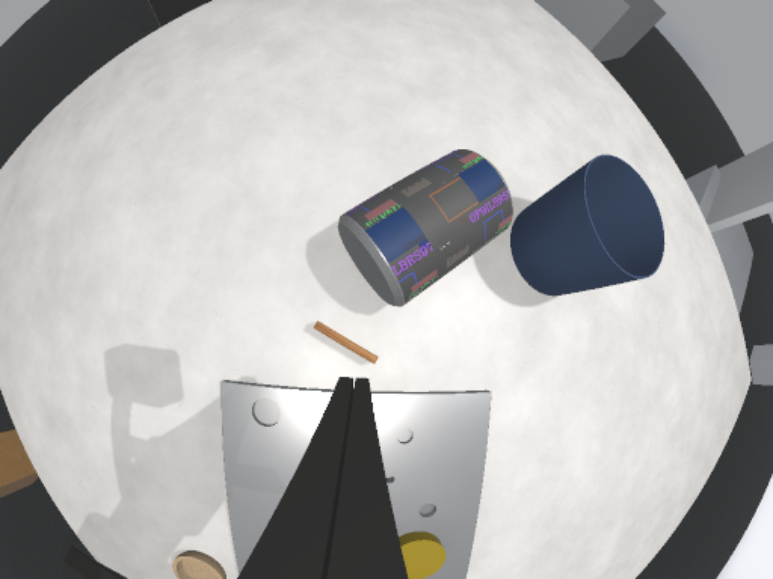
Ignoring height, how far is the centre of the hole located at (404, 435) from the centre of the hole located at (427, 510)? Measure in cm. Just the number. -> 7.5
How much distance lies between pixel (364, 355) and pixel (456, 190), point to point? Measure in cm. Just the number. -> 12.8
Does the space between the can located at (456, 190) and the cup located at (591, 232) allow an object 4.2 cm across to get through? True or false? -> False
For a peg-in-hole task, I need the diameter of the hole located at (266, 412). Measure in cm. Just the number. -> 2.3
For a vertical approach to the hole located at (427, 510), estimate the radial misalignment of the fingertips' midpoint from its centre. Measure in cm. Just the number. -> 14.7
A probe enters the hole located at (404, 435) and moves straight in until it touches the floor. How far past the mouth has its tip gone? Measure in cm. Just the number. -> 0.5
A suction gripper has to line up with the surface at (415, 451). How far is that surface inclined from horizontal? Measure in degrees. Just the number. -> 0
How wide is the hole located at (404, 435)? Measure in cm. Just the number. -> 1.3
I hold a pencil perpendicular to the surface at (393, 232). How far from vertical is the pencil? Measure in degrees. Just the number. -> 2
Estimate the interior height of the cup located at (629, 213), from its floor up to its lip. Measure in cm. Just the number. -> 10.1
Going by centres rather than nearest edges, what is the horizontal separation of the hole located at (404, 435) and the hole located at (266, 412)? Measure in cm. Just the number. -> 10.7
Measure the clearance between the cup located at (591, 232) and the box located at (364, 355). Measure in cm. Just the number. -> 14.6
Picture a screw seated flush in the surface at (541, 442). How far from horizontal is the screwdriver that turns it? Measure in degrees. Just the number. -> 90
